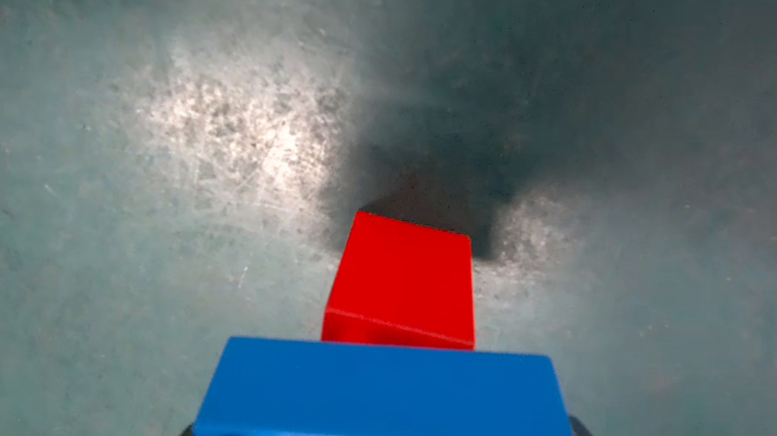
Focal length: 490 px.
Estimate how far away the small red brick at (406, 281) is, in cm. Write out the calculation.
Physical span ≈ 3.2 cm
Endpoints: (337, 276), (471, 286)
Apparent span = √((471 - 337)² + (286 - 276)²) = 134 px
Distance from the camera = focal length · physical span / apparent span = 490 · 3.2 / 134 = 11.7 cm
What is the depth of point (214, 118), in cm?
13.1
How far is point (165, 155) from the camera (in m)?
0.14
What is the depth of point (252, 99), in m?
0.13
